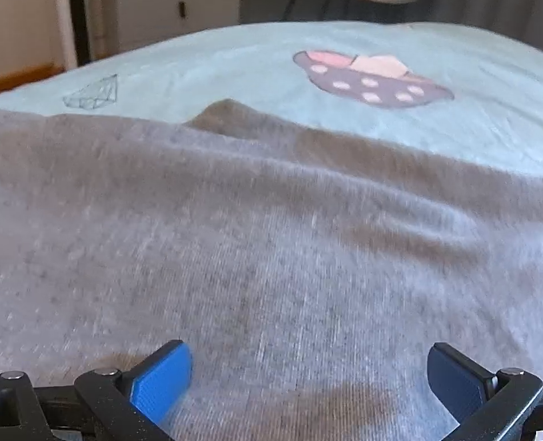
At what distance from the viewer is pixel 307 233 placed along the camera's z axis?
197 mm

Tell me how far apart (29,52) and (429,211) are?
1732 mm

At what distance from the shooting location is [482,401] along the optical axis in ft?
0.299

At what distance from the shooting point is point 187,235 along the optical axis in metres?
0.188

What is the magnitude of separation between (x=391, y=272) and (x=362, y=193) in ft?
0.173

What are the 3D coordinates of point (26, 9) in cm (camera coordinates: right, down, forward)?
(-94.8, -81.4, 131.1)

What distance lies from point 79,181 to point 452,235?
19.3cm

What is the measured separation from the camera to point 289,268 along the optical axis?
0.598 feet

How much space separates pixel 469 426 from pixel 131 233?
0.514 feet

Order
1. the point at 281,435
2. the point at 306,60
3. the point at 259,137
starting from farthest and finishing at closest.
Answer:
the point at 306,60
the point at 259,137
the point at 281,435

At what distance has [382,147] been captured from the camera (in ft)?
0.824

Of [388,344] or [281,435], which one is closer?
[281,435]

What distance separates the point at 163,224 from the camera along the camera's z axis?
0.631 ft

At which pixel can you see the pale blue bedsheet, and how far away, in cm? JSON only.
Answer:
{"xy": [448, 56], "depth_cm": 46.3}

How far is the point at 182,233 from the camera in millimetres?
189

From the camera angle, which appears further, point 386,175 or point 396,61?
point 396,61

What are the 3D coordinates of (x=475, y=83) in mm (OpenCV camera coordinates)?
(218, -152, 413)

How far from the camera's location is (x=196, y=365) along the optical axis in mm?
153
